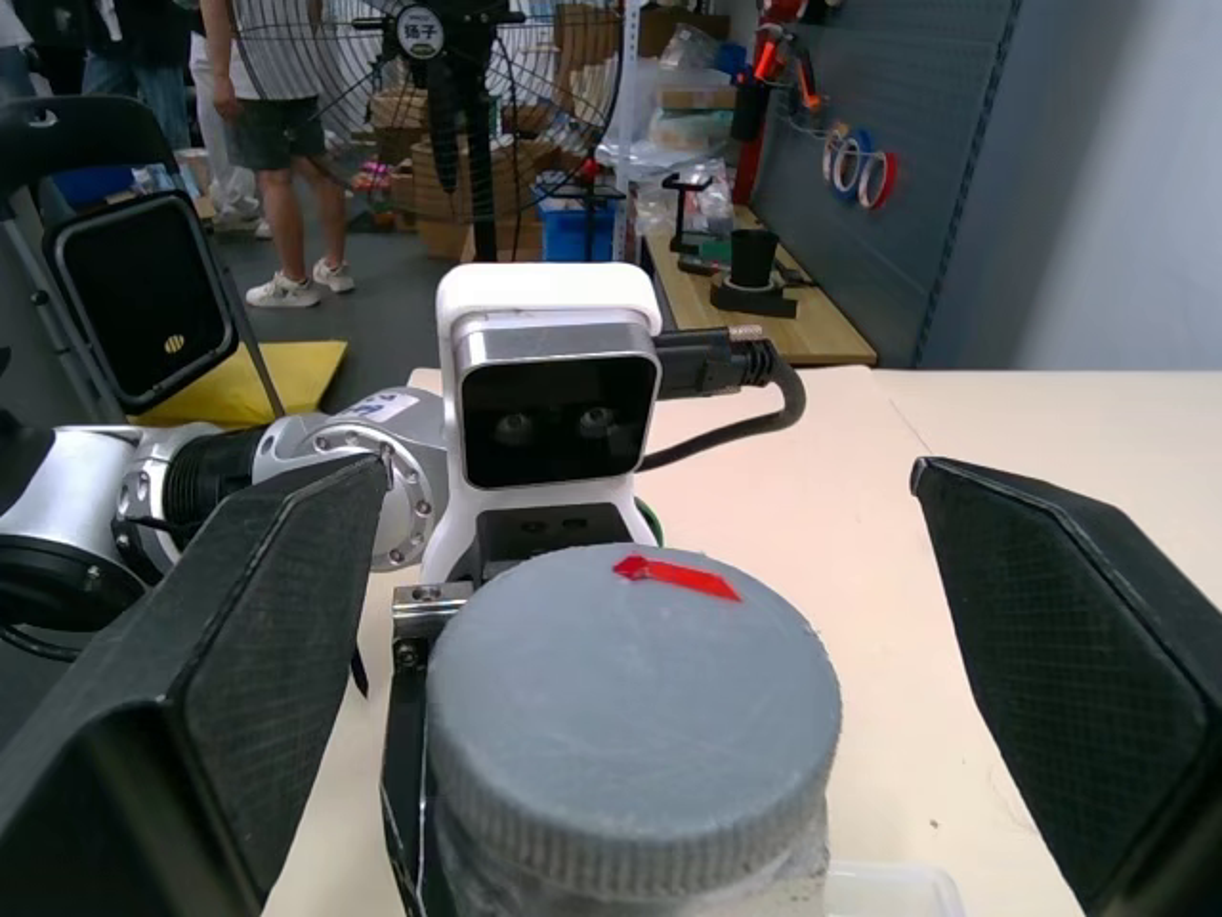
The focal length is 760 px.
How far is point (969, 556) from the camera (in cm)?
8.9
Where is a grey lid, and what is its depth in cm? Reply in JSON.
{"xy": [634, 734], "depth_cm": 6.8}
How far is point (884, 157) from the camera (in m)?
1.035
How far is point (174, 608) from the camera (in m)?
0.061
